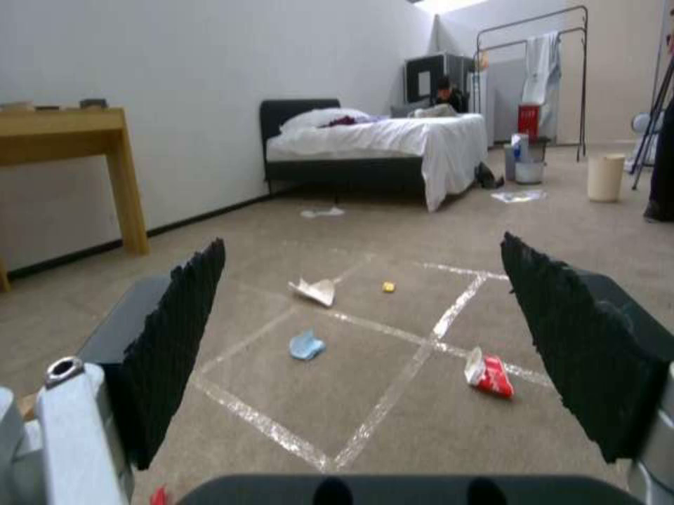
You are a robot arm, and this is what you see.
In terms of distance to the camera, between pixel (239, 229) and pixel (248, 100) the larger belongs to pixel (248, 100).
In terms of distance to the camera, between pixel (302, 368) and pixel (33, 55) the larger belongs to pixel (33, 55).
In terms of distance to the camera, between pixel (424, 292) and pixel (461, 259) the larger belongs to pixel (461, 259).
Measured point to point, pixel (322, 77) and pixel (461, 259) are 3.30m apart.
The range from the camera to pixel (322, 77) is 4.44m.
